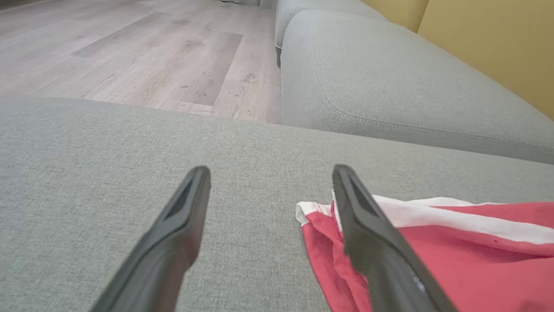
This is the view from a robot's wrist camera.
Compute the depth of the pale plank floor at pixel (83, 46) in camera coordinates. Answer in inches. 59.6
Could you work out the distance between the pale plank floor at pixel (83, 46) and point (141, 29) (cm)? 48.0
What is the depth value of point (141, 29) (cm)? 191.0
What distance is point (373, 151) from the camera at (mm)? 365
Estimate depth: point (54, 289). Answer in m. 0.168
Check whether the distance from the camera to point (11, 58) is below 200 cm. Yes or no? yes
